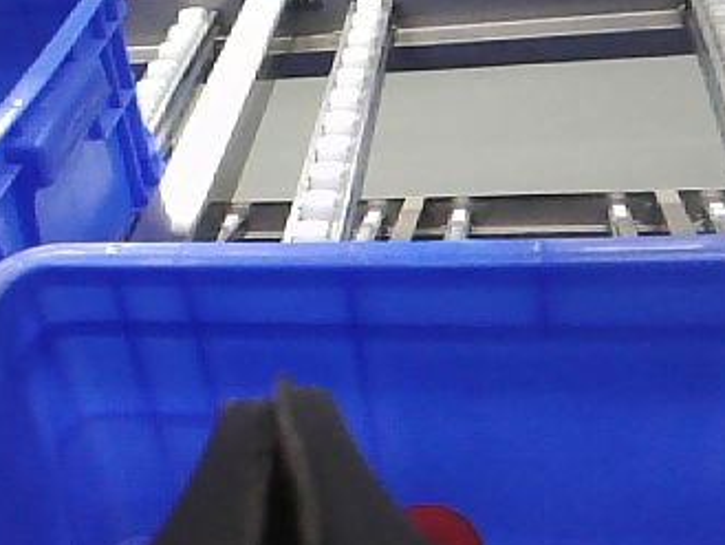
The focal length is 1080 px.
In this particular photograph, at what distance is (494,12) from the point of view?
0.983 m

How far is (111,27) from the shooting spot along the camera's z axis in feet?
2.102

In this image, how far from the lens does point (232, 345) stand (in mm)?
423

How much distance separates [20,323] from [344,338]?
12.5cm

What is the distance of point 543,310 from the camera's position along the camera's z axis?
0.392 metres

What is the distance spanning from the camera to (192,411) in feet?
1.469

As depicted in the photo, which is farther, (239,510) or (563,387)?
(563,387)

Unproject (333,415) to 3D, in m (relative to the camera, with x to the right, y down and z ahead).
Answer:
(-0.003, 0.014, 0.109)

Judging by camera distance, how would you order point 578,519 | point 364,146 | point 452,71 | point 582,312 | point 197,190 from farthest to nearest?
1. point 452,71
2. point 364,146
3. point 197,190
4. point 578,519
5. point 582,312

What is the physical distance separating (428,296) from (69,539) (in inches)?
7.49

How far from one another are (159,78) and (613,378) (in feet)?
1.958

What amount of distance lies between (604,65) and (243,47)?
1.015 feet

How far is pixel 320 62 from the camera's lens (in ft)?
3.263

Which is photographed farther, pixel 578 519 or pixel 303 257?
pixel 578 519

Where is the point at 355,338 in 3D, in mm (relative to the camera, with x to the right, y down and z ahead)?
(-3, 25, 412)

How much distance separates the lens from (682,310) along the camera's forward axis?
385mm

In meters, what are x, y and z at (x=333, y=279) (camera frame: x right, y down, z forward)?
(-0.010, 0.002, 0.395)

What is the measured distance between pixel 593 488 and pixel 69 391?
0.700 feet

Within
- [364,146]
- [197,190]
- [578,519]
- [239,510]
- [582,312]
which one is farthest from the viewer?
[364,146]

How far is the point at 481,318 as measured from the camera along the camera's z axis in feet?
1.304

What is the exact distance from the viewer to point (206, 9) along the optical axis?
3.238ft

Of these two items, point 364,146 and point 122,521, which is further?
point 364,146

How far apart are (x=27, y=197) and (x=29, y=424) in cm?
15.1
